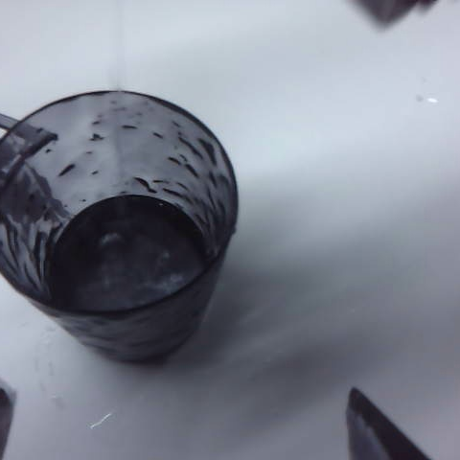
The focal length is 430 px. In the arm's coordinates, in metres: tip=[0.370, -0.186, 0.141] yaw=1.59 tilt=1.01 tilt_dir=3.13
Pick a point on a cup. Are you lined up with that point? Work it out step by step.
Cup: pixel (124, 249)
Going straight down, the gripper lands at: (181, 437)
Gap right in the image: about -0.032 m
Gap up in the image: about 0.080 m
Image right, in the arm's axes = (cos(yaw), sin(yaw)) = (cos(1.59), sin(1.59)) = (-0.019, 1.000)
Image up, in the arm's axes = (-sin(yaw), cos(yaw)) = (-1.000, -0.019)
Move = gap right * image right + gap up * image up = -0.032 * (-0.019, 1.000) + 0.080 * (-1.000, -0.019) = (-0.079, -0.034) m
Target = tip + move = (0.370, -0.186) + (-0.079, -0.034) = (0.291, -0.220) m
Distance to move = sqrt((-0.079)^2 + (-0.034)^2) = 0.086 m
Lined up (within 0.02 m)? 0.086 >= 0.02, so no
